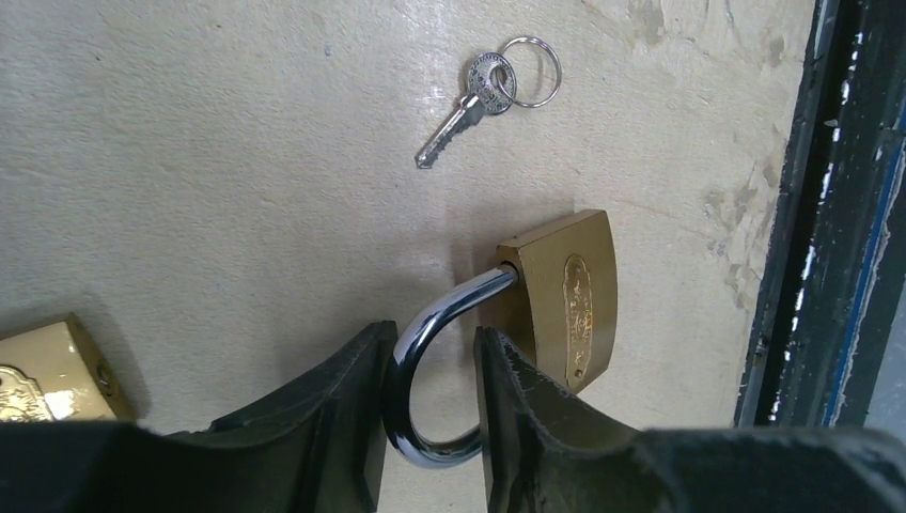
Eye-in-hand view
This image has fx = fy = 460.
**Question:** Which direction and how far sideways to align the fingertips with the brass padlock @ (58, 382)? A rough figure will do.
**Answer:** left 9 centimeters

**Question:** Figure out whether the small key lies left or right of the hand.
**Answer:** right

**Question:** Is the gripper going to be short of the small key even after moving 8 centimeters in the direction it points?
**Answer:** nope

